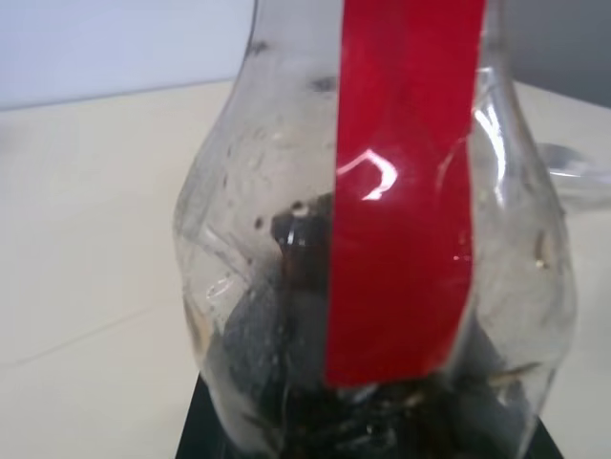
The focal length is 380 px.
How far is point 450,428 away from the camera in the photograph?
0.223ft

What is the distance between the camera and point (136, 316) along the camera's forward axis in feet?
0.70

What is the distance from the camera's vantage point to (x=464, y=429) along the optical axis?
0.07m

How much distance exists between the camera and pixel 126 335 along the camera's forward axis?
206 mm

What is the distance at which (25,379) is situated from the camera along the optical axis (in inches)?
7.19

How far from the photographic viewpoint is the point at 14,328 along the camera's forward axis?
0.21 m

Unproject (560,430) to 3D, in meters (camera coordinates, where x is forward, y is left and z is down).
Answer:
(0.181, -0.124, 0.096)

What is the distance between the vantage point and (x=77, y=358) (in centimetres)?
19.3

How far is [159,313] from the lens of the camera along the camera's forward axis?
0.715 feet

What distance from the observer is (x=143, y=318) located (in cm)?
21.4

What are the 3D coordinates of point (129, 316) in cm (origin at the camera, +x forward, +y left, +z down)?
(21.5, 10.0, 4.8)
